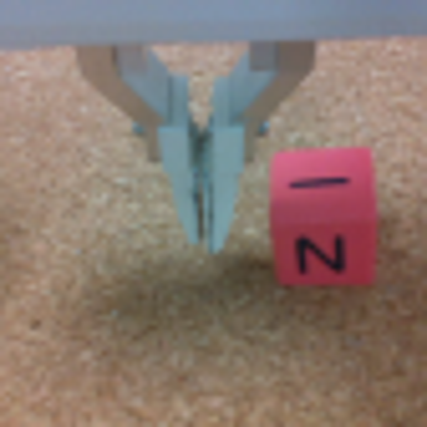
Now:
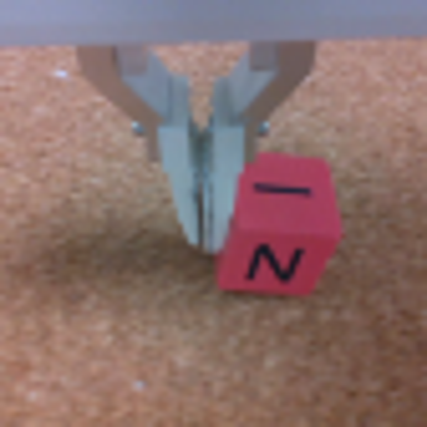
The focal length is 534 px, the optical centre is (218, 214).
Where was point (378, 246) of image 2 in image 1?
out of view
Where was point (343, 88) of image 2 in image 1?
out of view
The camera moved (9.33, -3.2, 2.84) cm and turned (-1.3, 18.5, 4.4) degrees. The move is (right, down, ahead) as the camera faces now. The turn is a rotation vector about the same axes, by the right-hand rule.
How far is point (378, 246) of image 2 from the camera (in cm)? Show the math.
In image 1: out of view, so can't triangulate
Estimated depth: about 20.4 cm
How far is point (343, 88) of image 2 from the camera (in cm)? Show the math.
In image 1: out of view, so can't triangulate
Estimated depth: about 26.3 cm
